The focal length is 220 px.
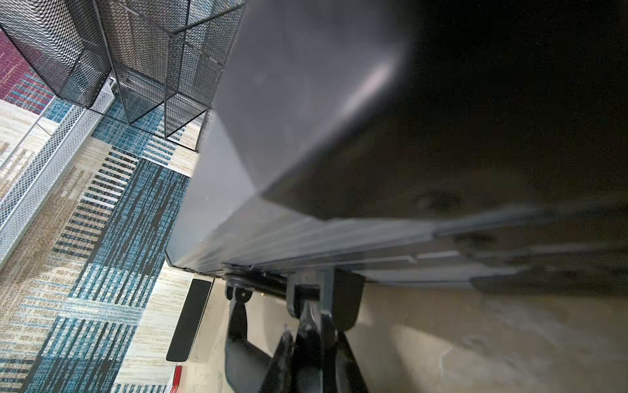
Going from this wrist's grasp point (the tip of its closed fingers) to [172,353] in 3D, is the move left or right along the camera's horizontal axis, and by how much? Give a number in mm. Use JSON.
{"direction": "left", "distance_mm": 270}

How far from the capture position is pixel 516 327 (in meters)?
0.07

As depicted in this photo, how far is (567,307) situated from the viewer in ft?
0.20

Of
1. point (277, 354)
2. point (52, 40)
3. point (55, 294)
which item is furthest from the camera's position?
point (55, 294)

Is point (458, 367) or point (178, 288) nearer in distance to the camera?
point (458, 367)

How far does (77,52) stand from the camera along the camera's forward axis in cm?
40.3

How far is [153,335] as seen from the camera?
1.783 ft

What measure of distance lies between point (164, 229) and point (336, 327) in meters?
0.63

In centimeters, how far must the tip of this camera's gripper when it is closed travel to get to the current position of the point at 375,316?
3.6

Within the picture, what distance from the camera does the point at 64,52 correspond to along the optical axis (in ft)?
1.28

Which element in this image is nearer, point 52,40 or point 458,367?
point 458,367

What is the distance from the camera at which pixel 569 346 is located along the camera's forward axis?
0.06 metres

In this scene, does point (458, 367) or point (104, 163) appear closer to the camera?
point (458, 367)

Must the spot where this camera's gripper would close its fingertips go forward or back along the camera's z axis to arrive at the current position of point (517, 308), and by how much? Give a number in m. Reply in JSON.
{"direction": "back", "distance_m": 0.026}

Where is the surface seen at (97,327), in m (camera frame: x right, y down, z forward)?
(-0.477, 0.278, 0.493)

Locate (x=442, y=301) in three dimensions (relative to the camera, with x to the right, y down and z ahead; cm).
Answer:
(5.2, 3.9, 8.8)

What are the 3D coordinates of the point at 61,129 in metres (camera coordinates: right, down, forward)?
(-0.537, -0.130, 0.474)

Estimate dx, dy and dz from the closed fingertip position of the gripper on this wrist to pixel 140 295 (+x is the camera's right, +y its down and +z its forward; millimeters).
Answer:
(-416, 177, 441)

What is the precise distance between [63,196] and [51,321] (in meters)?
0.24

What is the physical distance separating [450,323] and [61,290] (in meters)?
0.71

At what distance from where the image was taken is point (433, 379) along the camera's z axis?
8.2cm

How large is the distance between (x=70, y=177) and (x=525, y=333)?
73.6 centimetres

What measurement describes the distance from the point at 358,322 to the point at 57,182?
685 mm

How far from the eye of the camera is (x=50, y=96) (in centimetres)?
46.6

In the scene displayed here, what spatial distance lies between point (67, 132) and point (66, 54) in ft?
0.57

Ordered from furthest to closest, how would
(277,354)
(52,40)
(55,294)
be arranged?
1. (55,294)
2. (52,40)
3. (277,354)

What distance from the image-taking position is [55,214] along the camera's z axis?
0.47 metres
